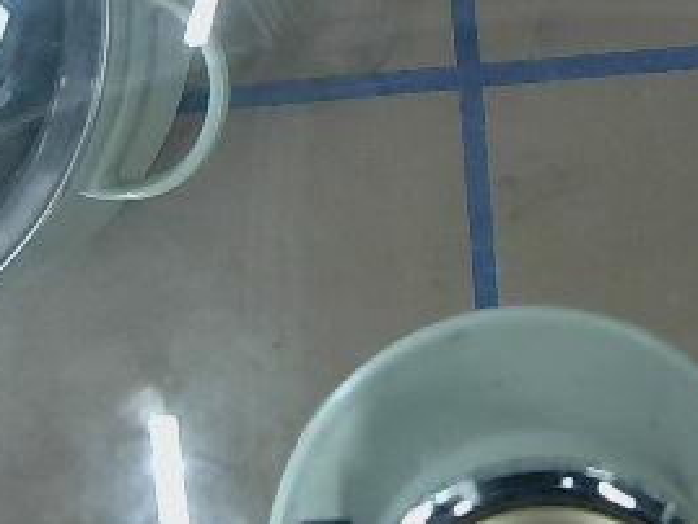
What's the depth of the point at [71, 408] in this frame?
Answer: 51.5 cm
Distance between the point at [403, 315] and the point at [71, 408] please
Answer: 14.2 cm
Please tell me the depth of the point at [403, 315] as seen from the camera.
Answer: 51.6 cm
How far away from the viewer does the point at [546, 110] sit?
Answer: 49.4 cm
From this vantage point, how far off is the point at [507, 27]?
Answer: 48.5 cm
